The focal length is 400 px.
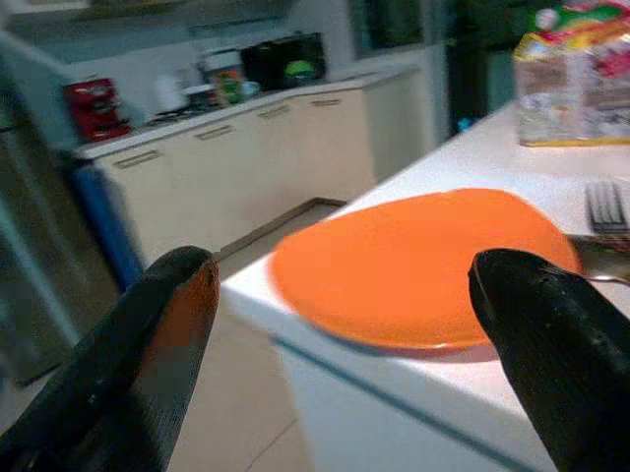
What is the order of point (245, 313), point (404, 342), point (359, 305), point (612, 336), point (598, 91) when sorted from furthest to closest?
point (598, 91), point (245, 313), point (359, 305), point (404, 342), point (612, 336)

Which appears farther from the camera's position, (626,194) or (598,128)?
(598,128)

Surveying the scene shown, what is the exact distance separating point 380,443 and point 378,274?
13.1 cm

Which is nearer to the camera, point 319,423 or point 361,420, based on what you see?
point 361,420

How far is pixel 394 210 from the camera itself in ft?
1.34

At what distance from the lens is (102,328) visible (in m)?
0.06

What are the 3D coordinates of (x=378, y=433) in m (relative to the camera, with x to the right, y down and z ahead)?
(0.049, 0.154, 0.303)

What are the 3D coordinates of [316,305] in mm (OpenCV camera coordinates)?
(1, 53, 288)

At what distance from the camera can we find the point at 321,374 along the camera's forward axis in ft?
1.06

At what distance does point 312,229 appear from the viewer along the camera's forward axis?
1.315 feet

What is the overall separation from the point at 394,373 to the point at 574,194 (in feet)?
0.91

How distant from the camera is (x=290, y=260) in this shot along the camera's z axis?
356 millimetres

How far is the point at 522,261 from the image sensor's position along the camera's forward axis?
0.280ft

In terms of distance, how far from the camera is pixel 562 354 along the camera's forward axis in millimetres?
67

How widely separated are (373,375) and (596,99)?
0.44 metres

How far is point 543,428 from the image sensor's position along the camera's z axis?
0.07 metres

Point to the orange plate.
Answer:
[423, 266]

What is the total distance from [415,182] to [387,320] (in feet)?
0.95
